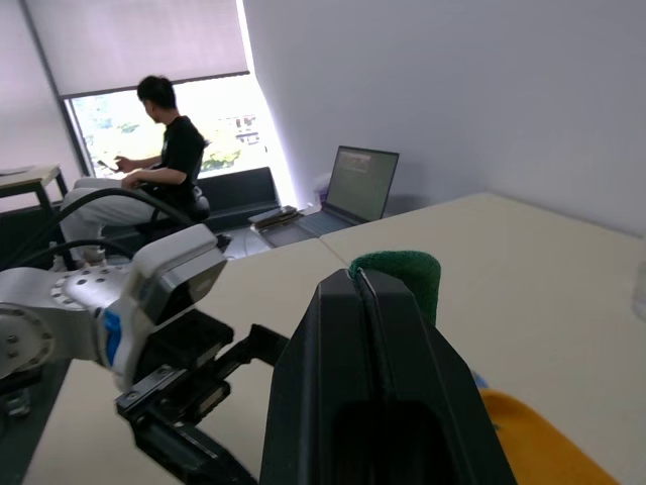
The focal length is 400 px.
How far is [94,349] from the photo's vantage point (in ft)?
0.840

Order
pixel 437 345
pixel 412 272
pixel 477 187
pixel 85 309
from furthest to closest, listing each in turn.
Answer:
pixel 477 187, pixel 85 309, pixel 412 272, pixel 437 345

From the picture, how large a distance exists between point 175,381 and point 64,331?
0.107 meters

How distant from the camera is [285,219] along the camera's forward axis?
1.249 m

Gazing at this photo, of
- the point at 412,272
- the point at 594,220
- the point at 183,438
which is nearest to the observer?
the point at 412,272

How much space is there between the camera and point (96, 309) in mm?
245

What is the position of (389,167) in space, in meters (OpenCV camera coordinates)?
(0.171, -0.188, 1.004)

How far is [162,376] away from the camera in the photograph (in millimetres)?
207

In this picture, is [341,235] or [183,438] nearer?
[183,438]

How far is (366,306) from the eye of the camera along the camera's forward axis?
7.5 centimetres

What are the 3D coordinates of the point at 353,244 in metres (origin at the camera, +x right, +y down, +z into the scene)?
(0.057, 0.005, 0.706)

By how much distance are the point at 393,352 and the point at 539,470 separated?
0.896 ft

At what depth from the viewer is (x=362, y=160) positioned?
1113 millimetres

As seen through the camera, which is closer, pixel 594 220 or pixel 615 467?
pixel 615 467

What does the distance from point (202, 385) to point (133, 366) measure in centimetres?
4.0

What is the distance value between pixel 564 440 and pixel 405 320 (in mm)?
290

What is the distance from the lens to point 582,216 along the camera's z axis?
646 millimetres

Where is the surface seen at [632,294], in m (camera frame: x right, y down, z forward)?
(0.348, 0.059, 0.435)

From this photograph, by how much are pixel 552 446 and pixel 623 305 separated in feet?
0.766

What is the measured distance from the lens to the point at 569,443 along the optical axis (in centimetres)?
27.5

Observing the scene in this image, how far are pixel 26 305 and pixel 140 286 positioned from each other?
104 millimetres

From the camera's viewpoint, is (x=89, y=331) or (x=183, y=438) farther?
(x=89, y=331)

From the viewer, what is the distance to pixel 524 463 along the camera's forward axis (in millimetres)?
265
